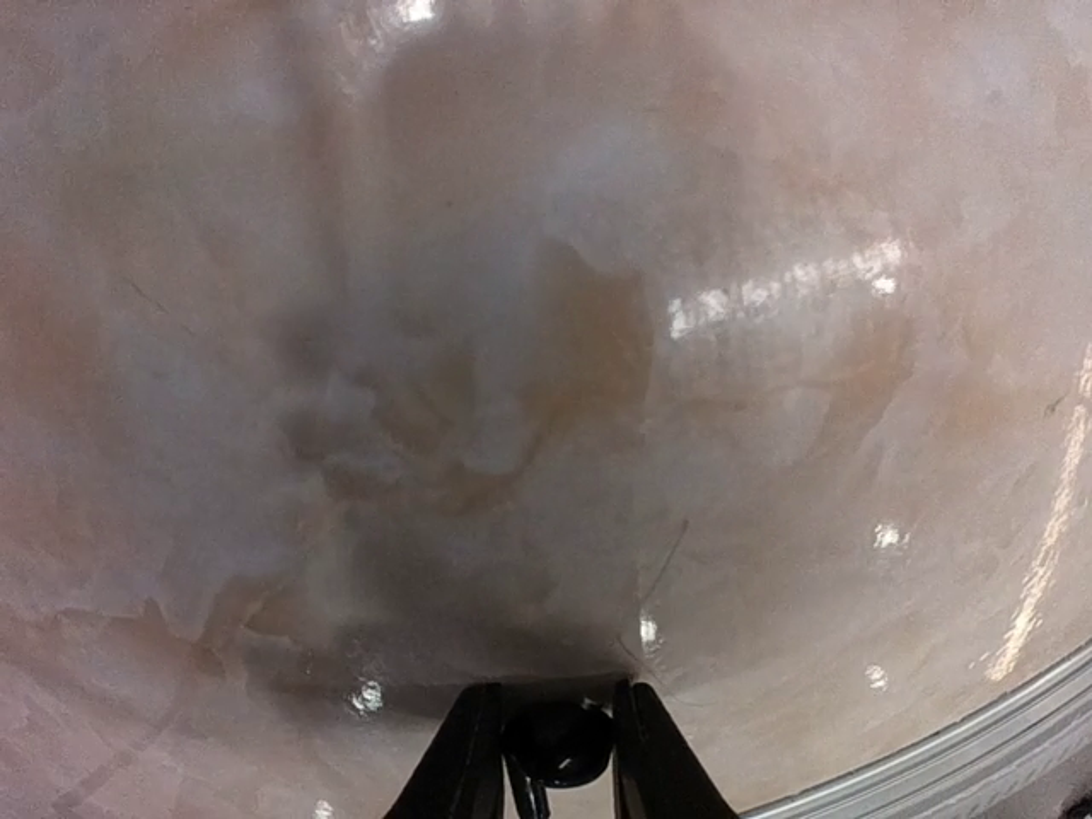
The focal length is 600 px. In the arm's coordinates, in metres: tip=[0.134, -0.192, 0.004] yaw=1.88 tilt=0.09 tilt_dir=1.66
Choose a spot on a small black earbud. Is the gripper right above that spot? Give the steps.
Small black earbud: at (563, 743)
Going straight down, the gripper lands at: (555, 708)
Gap right in the image ≈ 0.001 m
Gap up in the image ≈ 0.002 m
Image right, in the arm's axes = (cos(yaw), sin(yaw)) = (cos(1.88), sin(1.88)) = (-0.304, 0.953)
Image up, in the arm's axes = (-sin(yaw), cos(yaw)) = (-0.953, -0.304)
Move = gap right × image right + gap up × image up = 0.001 × (-0.304, 0.953) + 0.002 × (-0.953, -0.304) = (-0.002, 0.000) m
Goal = tip + move = (0.134, -0.192) + (-0.002, 0.000) = (0.132, -0.192) m
Length of the move = √((-0.002)² + 0.000²) = 0.002 m
Lined up (within 0.02 m)? 0.002 < 0.02, so yes
